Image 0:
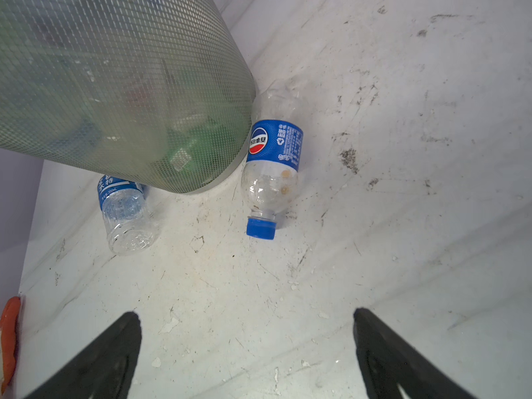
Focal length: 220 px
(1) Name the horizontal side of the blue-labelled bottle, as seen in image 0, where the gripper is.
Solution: right
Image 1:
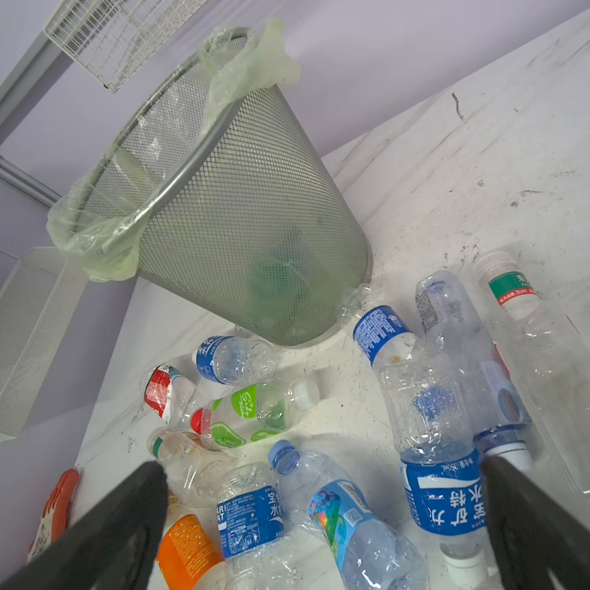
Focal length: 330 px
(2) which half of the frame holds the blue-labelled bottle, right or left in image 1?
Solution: right
